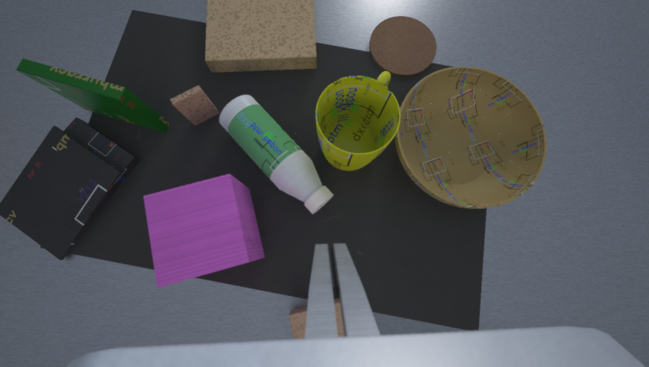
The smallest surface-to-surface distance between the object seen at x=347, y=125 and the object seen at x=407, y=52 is 0.05 m.
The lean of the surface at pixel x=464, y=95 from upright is 47°.
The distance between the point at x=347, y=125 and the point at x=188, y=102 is 0.17 m.
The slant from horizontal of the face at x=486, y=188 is 40°.
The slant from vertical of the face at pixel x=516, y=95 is 6°.
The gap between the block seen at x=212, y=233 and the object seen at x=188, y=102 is 0.09 m.
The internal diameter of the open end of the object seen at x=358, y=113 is 0.07 m.
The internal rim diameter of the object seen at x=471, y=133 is 0.15 m.
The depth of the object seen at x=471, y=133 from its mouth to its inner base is 0.04 m.
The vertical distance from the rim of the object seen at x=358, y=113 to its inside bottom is 0.08 m.
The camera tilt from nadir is 12°.
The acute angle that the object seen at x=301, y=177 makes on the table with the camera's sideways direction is 47°.
